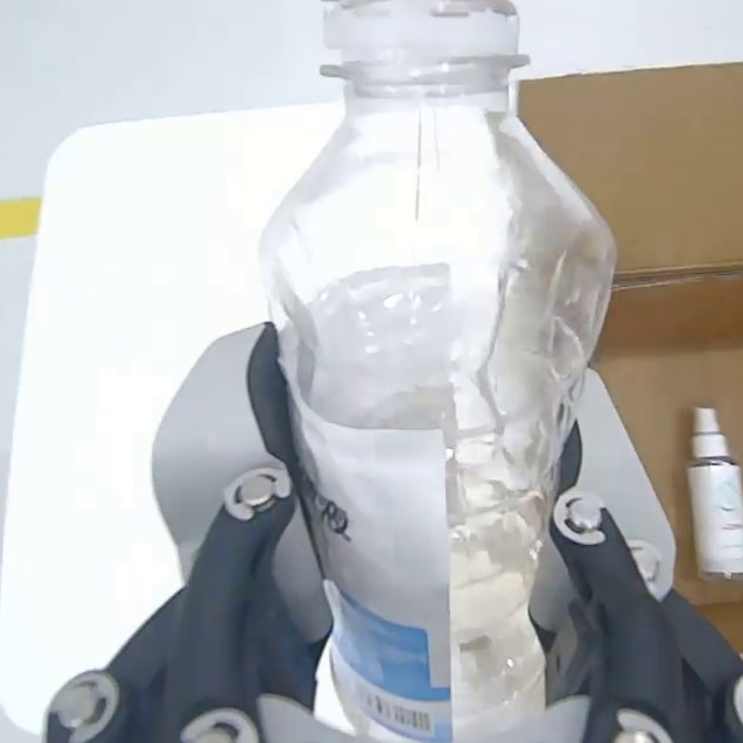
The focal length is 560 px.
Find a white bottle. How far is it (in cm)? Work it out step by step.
Pixel: (722, 537)
Edges: (707, 407), (726, 579)
Span in pixels = sqrt((726 - 707)^2 + (579 - 407)^2) = 173 px
Actual span: about 13.5 cm
Depth = focal length * actual span / span in pixels = 560 * 13.5 / 173 = 43.7 cm
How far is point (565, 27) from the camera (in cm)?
130.7
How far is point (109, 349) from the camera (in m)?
0.53
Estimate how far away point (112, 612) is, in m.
0.48
